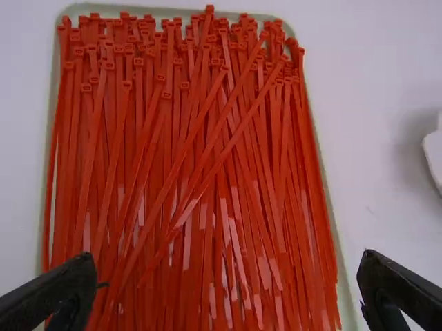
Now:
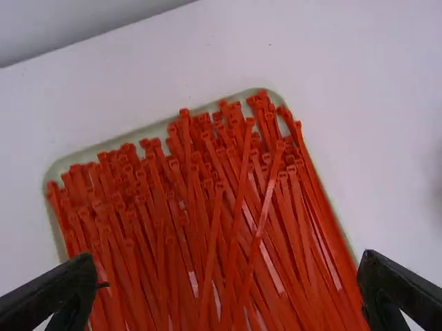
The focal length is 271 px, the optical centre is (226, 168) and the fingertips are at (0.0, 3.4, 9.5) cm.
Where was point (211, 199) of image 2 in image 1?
[213, 77]
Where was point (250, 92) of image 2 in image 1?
[268, 17]
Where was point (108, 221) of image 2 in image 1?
[113, 60]
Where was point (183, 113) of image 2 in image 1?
[209, 8]
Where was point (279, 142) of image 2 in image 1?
[282, 58]
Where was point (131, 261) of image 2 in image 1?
[123, 100]
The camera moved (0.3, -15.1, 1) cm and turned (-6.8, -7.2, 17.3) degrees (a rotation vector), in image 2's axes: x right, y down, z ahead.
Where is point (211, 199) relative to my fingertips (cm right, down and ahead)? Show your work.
In image 1: (213, 77)
Lens distortion: small
With the camera's turn undone = (213, 77) rotated by (6.8, 7.2, -17.3) degrees = (214, 44)
Disparity in y = 44 - 199 = -155 px
Pixels from centre = 44 - 168 = -124 px
Depth = (focal length * move down - pixels from centre * move ahead) / disparity = (271 * (-15.1) - (-124) * 1) / (-155) = (-4092.1 - (-124)) / (-155) = -3968.1 / (-155) = 25.6 cm
Right of the camera = (x - centre x) * depth / focal length = (211 - 226) * 25.6 / 271 = -1.4 cm
Down from the camera = (y - centre y) * depth / focal length = (199 - 168) * 25.6 / 271 = 2.9 cm
From the fingertips = (right, down, depth) - fingertips = (-1.4, 2.9, 25.6) - (0.0, 3.4, 9.5) = (-1.4, -0.5, 16.1) cm
Between the fingers? no
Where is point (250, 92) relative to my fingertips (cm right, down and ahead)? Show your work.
In image 1: (268, 17)
Lens distortion: small
With the camera's turn undone = (268, 17) rotated by (6.8, 7.2, -17.3) degrees = (251, -43)
Disparity in y = -43 - 92 = -135 px
Pixels from centre = -43 - 168 = -211 px
Depth = (focal length * move down - pixels from centre * move ahead) / disparity = (271 * (-15.1) - (-211) * 1) / (-135) = (-4092.1 - (-211)) / (-135) = -3881.1 / (-135) = 28.7 cm
Right of the camera = (x - centre x) * depth / focal length = (250 - 226) * 28.7 / 271 = 2.5 cm
Down from the camera = (y - centre y) * depth / focal length = (92 - 168) * 28.7 / 271 = -8.0 cm
From the fingertips = (right, down, depth) - fingertips = (2.5, -8.0, 28.7) - (0.0, 3.4, 9.5) = (2.5, -11.4, 19.2) cm
Between the fingers? no
